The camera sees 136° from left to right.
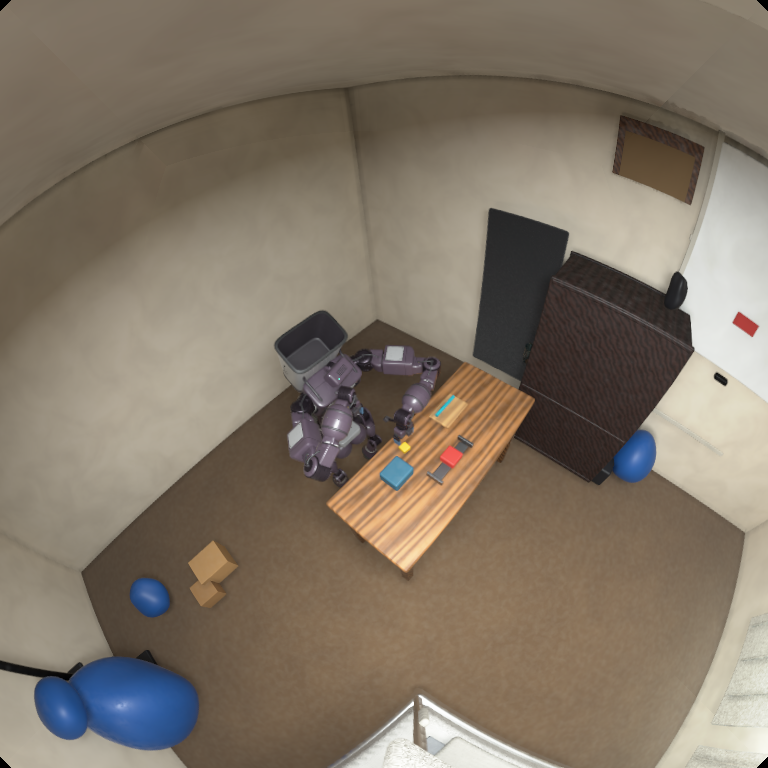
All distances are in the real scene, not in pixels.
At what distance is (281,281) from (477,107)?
2.038 metres

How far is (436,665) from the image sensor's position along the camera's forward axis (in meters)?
1.505

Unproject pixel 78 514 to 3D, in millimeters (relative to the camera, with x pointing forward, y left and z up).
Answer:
(1728, 2644, -1130)

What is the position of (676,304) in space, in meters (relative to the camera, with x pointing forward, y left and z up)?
(1.141, -1.506, 0.409)

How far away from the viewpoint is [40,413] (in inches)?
51.08

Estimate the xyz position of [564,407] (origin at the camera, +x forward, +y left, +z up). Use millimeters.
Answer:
(1992, -1250, -163)

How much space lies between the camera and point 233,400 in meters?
2.736

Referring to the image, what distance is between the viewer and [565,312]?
1587 millimetres

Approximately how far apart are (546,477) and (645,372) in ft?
4.111

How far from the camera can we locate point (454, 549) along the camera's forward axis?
2.050 m

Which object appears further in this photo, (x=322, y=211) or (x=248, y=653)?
(x=322, y=211)

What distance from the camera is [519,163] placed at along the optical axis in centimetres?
159.9

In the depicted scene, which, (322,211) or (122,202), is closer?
(122,202)

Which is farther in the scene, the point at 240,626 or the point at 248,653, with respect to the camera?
the point at 240,626

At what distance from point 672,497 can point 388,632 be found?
2651 mm

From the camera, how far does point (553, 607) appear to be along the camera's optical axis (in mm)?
1644

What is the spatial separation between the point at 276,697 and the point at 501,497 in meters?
2.250

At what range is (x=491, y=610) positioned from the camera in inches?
67.61

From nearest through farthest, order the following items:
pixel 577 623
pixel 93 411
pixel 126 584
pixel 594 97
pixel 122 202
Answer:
1. pixel 594 97
2. pixel 122 202
3. pixel 577 623
4. pixel 93 411
5. pixel 126 584

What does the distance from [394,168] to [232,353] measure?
6.758 feet

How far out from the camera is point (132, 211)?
4.429 ft

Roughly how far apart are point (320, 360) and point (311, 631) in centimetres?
182.2

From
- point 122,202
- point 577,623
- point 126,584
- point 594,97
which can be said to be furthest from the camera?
point 126,584
